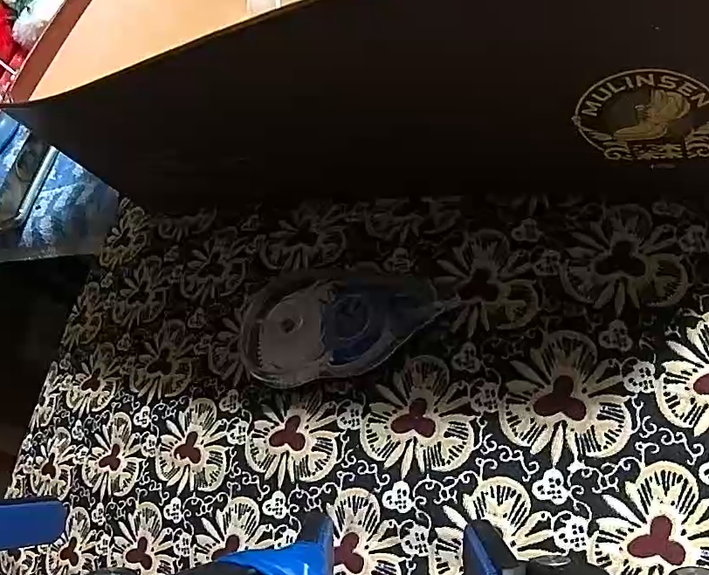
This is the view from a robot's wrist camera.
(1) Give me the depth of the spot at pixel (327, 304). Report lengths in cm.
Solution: 23.6 cm
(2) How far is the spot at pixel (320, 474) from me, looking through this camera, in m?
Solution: 0.216 m
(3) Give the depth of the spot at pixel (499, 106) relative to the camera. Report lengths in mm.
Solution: 178 mm
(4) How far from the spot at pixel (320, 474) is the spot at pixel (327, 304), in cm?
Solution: 6.1 cm
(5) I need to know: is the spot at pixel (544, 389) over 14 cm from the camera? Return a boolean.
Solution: True
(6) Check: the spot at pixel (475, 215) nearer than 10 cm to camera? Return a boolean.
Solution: False
